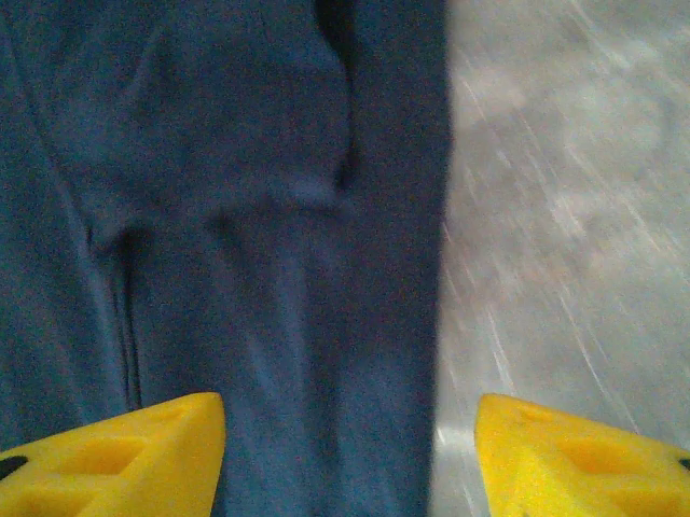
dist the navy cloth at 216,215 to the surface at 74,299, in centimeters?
8.9 centimeters

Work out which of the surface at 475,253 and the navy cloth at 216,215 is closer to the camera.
the surface at 475,253

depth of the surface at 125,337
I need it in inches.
7.2 inches

